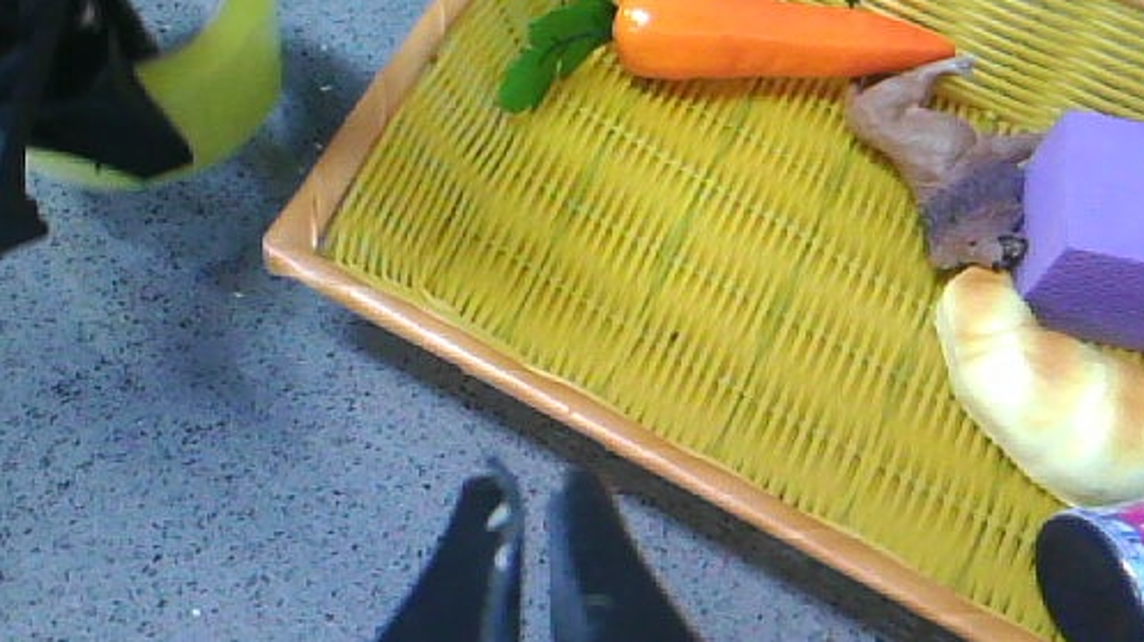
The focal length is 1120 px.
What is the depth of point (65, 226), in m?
0.427
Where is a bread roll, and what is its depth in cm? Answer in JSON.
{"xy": [1099, 429], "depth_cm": 36.6}
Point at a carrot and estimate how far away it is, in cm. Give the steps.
Pixel: (680, 26)
Endpoints: (613, 28), (924, 28)
Size in pixels = 924 - 613 = 311 px
True size ≈ 12.8 cm
Distance = focal length × true size / size in pixels = 1120 × 12.8 / 311 = 46.1 cm
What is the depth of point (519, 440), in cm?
39.5
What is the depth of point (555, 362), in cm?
40.2
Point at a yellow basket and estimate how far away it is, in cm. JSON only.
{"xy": [684, 268], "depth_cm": 43.2}
